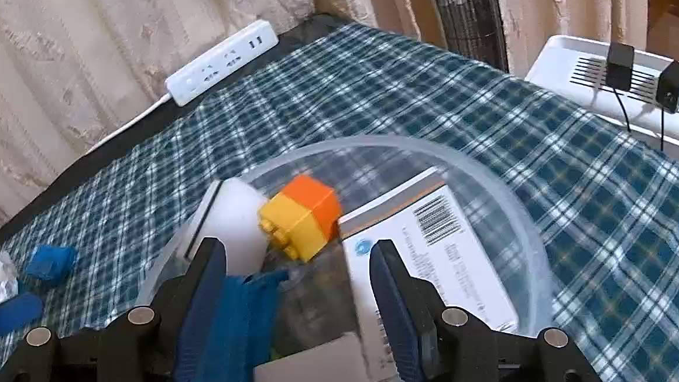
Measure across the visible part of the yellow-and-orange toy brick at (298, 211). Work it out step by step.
True span ≈ 4.3 cm
Edge pixels: (280, 190), (326, 244)
Span in pixels = √((326 − 280)² + (244 − 190)²) = 71 px
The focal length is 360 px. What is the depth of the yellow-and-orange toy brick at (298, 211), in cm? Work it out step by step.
Distance = focal length × true span ÷ span in pixels = 360 × 4.3 ÷ 71 = 21.8 cm
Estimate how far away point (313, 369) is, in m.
0.132
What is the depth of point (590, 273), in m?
0.123
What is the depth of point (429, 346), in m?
0.067
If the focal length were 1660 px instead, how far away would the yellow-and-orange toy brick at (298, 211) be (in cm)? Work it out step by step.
Distance = focal length × true span ÷ span in pixels = 1660 × 4.3 ÷ 71 = 100.5 cm
